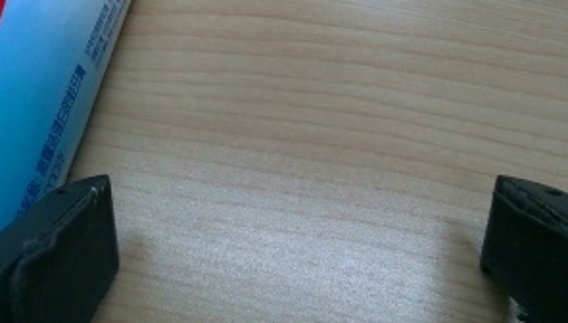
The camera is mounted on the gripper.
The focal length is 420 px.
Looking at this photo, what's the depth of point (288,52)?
Point (288,52) sits about 13.4 centimetres away.
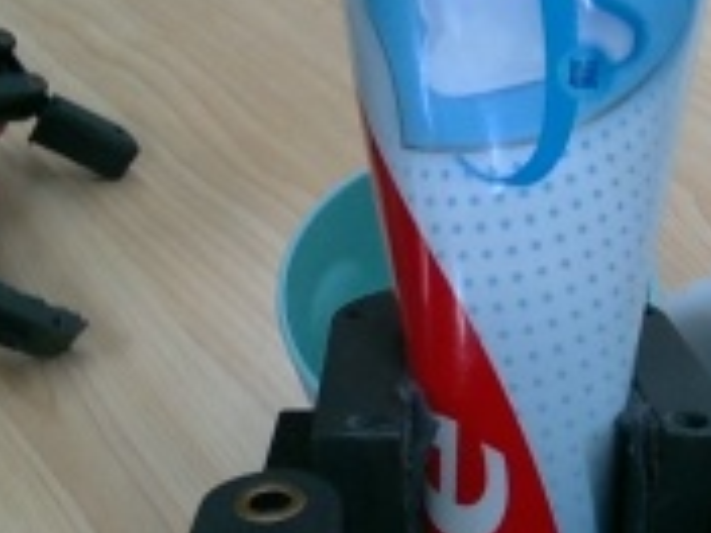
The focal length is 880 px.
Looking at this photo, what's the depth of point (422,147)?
Point (422,147) sits about 6.9 centimetres away.
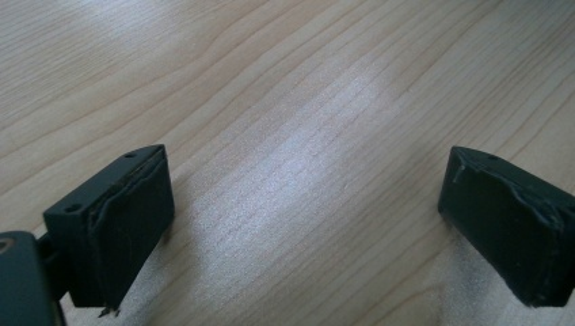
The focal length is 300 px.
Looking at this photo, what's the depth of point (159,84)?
Point (159,84) sits about 11.8 centimetres away.
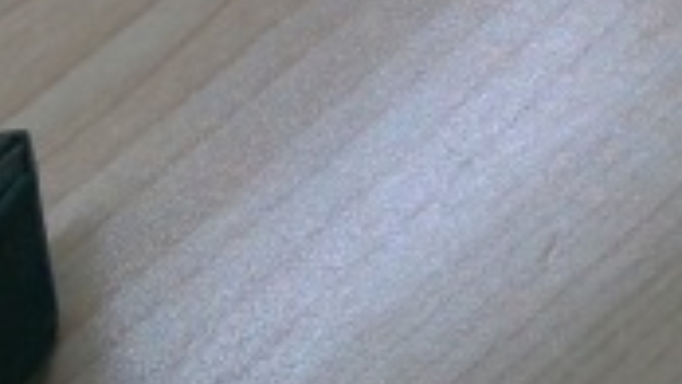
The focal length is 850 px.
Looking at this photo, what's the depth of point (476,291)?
Point (476,291) sits about 9.9 centimetres away.
